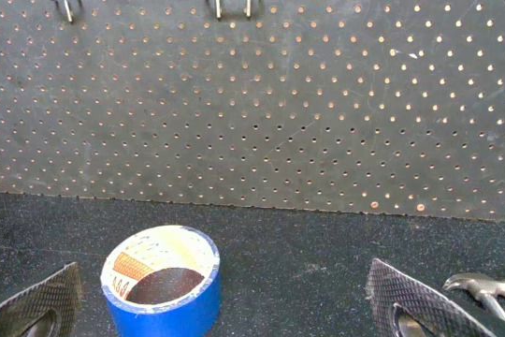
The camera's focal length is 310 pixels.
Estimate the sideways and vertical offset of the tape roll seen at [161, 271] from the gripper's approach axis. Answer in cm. 6.3 to the left, 14.8 down
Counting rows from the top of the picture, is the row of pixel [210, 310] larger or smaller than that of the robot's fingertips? larger
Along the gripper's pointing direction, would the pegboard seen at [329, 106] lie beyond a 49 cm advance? no
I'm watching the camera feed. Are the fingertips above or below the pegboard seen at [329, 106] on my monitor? below
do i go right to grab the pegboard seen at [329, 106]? yes
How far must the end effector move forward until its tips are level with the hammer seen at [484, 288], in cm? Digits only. 11.1
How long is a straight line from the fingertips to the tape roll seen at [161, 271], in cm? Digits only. 21.1
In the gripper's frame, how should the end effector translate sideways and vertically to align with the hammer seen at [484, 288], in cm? 21.9 to the right, 13.6 down
